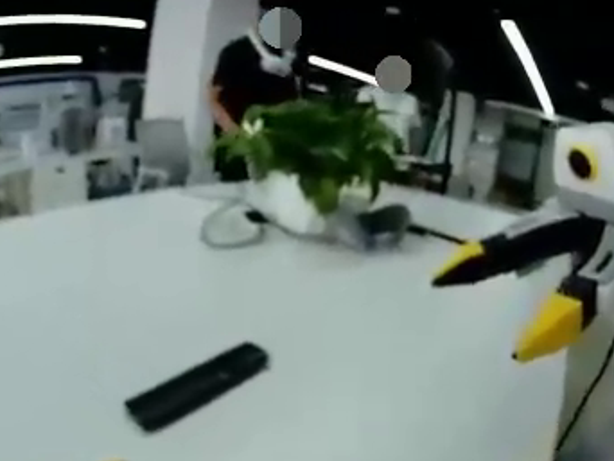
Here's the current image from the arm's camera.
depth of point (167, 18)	2.54 metres
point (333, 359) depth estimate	0.38 metres
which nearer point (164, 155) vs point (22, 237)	point (22, 237)
